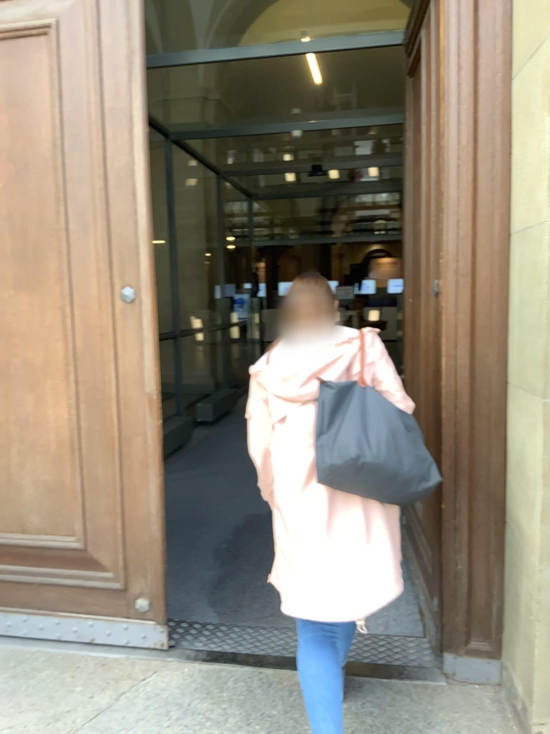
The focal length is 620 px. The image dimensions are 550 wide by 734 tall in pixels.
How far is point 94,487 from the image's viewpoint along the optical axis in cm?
254

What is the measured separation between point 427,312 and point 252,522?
229 cm

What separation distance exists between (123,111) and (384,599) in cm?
193

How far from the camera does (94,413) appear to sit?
98.4 inches

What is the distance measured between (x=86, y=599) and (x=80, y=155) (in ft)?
5.94

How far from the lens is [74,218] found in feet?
7.97

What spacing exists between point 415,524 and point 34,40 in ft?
7.96

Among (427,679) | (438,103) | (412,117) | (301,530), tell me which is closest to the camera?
(301,530)

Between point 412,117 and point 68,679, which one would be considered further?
point 412,117

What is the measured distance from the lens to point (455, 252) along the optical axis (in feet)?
7.09

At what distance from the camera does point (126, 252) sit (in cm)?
239

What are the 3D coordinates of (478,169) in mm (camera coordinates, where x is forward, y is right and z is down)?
(2113, 693, -670)

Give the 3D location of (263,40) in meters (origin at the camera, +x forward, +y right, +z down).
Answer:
(4.36, -0.09, -2.30)

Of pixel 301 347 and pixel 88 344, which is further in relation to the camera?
pixel 88 344

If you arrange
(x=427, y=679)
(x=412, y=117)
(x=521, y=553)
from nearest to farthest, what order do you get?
(x=521, y=553)
(x=427, y=679)
(x=412, y=117)

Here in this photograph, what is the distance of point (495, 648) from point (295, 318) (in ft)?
4.68

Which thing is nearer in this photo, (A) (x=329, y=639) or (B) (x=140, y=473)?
(A) (x=329, y=639)

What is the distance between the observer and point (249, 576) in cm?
332

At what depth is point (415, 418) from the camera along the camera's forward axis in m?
2.43

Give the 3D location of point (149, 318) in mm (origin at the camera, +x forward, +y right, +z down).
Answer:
(2414, -498, -182)

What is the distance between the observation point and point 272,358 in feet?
6.38

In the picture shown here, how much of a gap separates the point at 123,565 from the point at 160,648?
376 millimetres

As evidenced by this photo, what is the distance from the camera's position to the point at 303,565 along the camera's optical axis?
174cm
